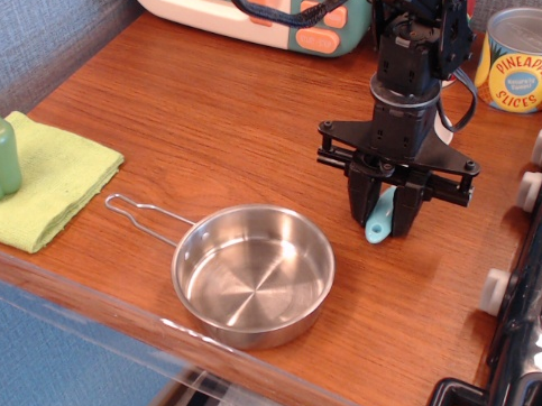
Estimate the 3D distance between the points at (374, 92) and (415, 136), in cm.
3.7
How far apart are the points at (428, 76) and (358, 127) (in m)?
0.073
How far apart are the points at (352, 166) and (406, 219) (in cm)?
4.9
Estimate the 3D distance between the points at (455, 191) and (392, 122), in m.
0.061
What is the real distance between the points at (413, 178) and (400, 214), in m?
0.029
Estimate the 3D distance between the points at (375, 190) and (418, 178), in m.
0.051
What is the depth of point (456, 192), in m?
0.415
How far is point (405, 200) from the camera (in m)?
0.424
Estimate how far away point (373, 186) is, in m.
0.453
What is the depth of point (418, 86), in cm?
36.7
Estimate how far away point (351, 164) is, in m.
0.428
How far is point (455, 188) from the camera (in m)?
0.417
